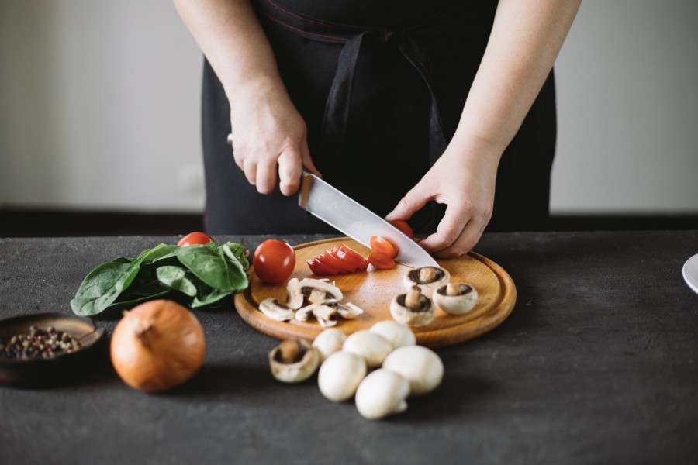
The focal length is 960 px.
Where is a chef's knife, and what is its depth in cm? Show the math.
Position in the image: (357, 219)
Opposite edges: (301, 187), (437, 266)
Span in pixels = sqrt((437 - 301)**2 + (266 - 187)**2) = 157 px
Actual span ~ 18.5 cm
Depth = focal length * actual span / span in pixels = 960 * 18.5 / 157 = 113.1 cm
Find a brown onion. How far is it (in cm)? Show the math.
Position in the image: (157, 346)
Opposite edges: (114, 368), (200, 324)
Span in pixels = sqrt((200 - 114)**2 + (368 - 324)**2) = 97 px
Actual span ~ 8.1 cm
Depth = focal length * actual span / span in pixels = 960 * 8.1 / 97 = 80.2 cm
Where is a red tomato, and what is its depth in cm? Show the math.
Position in the image: (274, 260)
Opposite edges: (262, 280), (285, 241)
Span in pixels = sqrt((285 - 262)**2 + (280 - 241)**2) = 45 px
Actual span ~ 4.8 cm
Depth = focal length * actual span / span in pixels = 960 * 4.8 / 45 = 102.4 cm
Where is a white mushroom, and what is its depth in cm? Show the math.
Position in the image: (416, 367)
Opposite edges: (389, 354), (440, 380)
Span in pixels = sqrt((440 - 389)**2 + (380 - 354)**2) = 57 px
Actual span ~ 4.8 cm
Depth = focal length * actual span / span in pixels = 960 * 4.8 / 57 = 80.8 cm
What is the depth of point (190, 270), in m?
0.96
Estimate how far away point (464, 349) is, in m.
0.91
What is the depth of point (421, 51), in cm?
119.5
